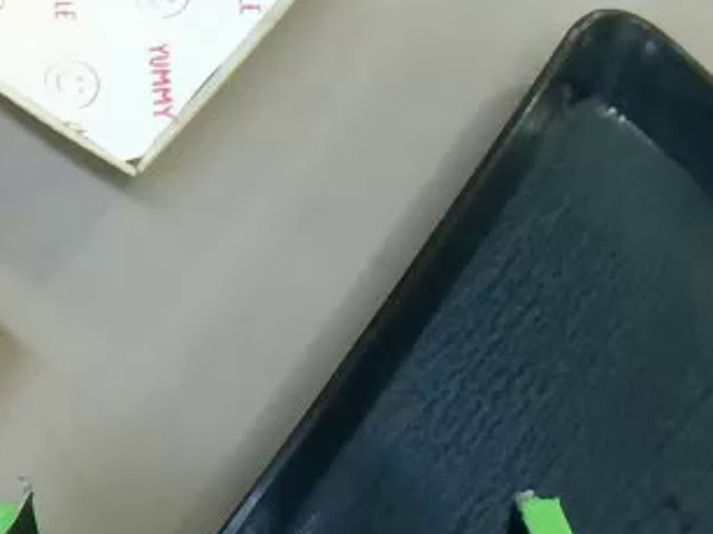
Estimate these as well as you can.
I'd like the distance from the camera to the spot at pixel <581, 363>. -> Maybe 27.1 cm.
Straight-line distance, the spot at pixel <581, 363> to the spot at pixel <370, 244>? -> Roughly 8.0 cm in a straight line.
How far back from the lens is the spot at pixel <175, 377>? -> That's 24.3 cm.
